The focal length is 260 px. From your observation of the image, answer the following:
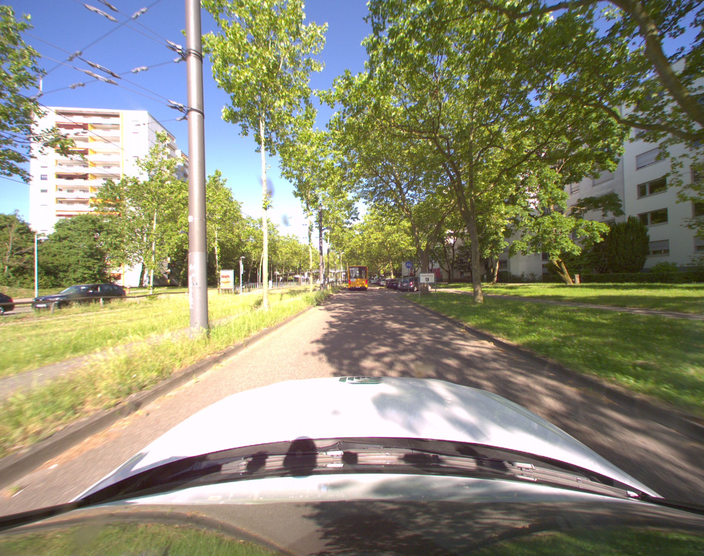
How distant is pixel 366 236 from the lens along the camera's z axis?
135 ft

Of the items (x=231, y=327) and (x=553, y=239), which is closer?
(x=231, y=327)

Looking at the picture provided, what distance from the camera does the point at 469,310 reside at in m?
9.17

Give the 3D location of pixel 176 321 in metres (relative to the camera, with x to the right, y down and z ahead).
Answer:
(-5.82, 1.42, 8.52)

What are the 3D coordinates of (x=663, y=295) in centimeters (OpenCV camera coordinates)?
(1380, 84, 1187)

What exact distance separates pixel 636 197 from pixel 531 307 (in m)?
26.0

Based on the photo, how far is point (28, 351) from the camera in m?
4.97

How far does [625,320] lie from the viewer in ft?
24.2

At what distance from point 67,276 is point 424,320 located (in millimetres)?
47685

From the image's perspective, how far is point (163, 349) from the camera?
4445 mm

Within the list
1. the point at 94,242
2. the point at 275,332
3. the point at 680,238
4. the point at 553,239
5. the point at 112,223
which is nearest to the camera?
the point at 275,332

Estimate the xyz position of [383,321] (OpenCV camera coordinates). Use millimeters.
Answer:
(924, 1544, 9147)

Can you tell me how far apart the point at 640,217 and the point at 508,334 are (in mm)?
31052

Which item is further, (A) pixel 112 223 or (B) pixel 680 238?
(A) pixel 112 223

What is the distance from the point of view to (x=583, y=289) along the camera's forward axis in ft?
54.4

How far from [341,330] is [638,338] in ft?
21.8

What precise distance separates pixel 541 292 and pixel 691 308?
7552 mm

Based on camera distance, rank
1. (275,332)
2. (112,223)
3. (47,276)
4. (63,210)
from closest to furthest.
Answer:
(275,332) → (47,276) → (112,223) → (63,210)

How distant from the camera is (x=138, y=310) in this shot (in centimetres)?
1352

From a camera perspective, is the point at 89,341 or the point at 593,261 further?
the point at 593,261

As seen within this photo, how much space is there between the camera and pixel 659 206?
77.1ft

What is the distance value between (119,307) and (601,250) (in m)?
40.1

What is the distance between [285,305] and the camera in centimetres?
1091
